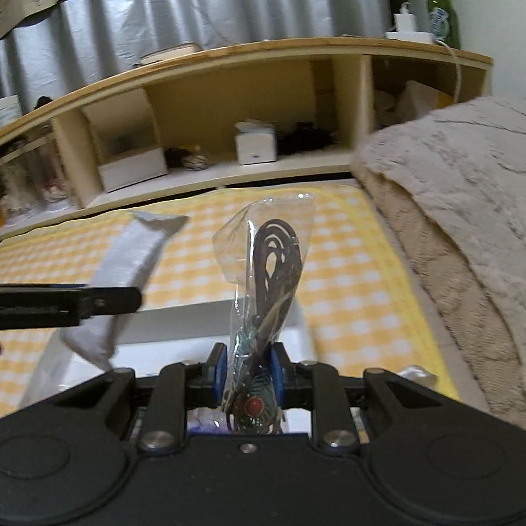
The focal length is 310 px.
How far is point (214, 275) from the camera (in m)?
0.454
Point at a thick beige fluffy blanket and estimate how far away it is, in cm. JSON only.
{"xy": [489, 168], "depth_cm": 25.3}
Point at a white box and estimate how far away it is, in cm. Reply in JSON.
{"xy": [141, 164], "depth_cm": 72.9}
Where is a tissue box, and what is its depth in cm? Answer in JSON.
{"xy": [257, 146], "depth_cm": 68.5}
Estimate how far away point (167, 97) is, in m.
0.746
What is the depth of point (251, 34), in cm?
71.6
